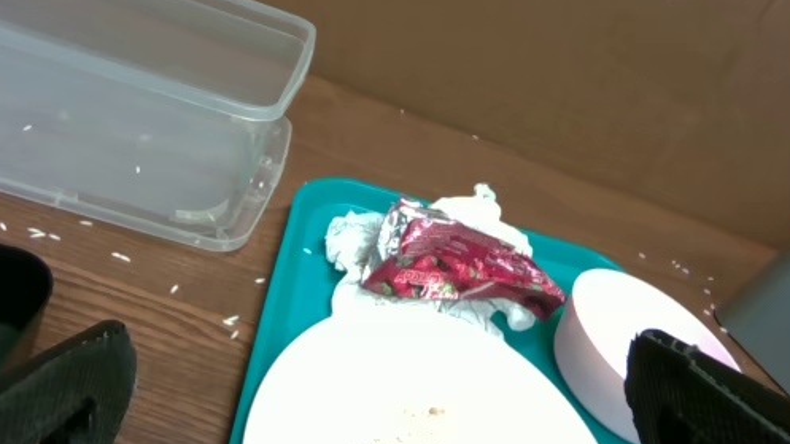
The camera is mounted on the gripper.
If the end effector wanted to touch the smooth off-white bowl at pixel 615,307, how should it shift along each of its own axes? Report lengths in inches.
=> 6.0 inches to the right, 6.2 inches down, 7.5 inches forward
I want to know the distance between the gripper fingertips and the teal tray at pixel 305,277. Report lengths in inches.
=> 9.6 inches
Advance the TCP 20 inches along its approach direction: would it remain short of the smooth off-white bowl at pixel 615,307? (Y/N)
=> N
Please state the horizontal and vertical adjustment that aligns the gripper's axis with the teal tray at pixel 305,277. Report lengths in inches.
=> 2.0 inches to the left, 5.4 inches down
